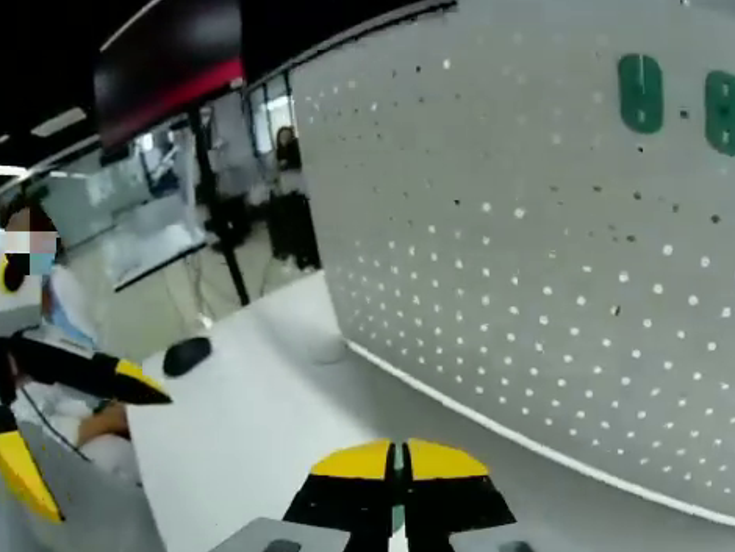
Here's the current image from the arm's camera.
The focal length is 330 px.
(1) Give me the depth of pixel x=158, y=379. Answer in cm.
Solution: 45.6 cm
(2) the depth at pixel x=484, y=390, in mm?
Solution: 298 mm
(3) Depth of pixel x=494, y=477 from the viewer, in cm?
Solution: 25.4 cm
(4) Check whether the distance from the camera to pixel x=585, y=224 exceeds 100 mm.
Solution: yes
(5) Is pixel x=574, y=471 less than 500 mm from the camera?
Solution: yes
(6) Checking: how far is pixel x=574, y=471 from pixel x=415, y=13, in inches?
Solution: 168.1 in
